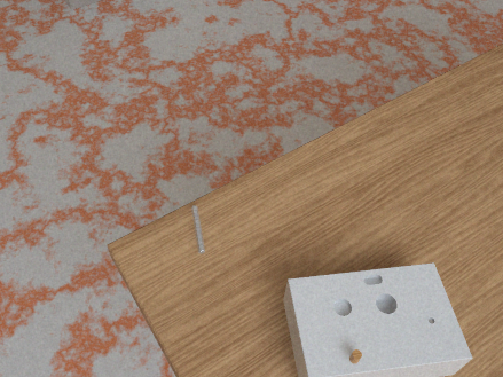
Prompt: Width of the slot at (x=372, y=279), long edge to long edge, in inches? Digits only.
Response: 0.4

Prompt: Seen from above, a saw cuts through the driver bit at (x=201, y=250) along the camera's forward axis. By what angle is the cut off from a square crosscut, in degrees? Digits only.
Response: 78

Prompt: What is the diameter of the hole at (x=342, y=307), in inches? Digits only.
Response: 0.6

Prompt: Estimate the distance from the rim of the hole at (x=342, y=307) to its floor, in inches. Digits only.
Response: 0.3

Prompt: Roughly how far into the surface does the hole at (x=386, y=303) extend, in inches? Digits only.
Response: 0.5

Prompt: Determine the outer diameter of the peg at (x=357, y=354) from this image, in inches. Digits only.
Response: 0.3

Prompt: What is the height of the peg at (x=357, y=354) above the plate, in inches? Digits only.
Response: 0.5

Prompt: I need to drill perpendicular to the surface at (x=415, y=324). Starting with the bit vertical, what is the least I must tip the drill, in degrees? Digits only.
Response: 0

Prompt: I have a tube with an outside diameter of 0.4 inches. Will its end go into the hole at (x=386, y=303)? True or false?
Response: True.

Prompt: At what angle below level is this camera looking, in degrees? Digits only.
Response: 55

